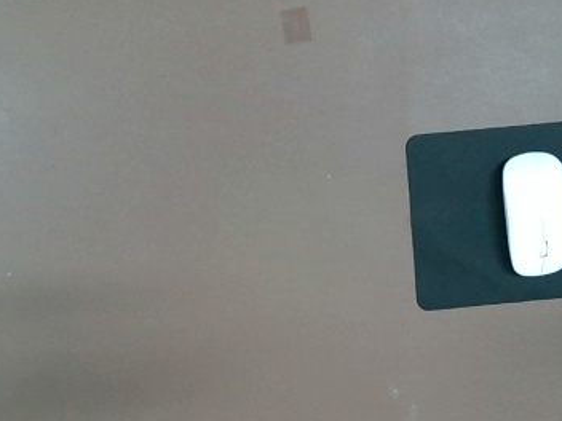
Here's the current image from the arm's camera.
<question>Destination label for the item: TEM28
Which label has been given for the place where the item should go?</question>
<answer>The destination label given is TEM28.</answer>
<question>What's the camera's distance to the mouse at column 538, row 214 in cm?</question>
<answer>Roughly 54.9 cm.</answer>
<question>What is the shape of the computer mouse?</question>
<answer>An elongated, rounded oval.</answer>
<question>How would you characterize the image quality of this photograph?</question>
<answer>The image is somewhat soft and grainy, with rather dull lighting.</answer>
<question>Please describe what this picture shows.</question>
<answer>The picture shows a mostly bare brownish surface with a white computer mouse resting on a dark mouse pad at the right edge.</answer>
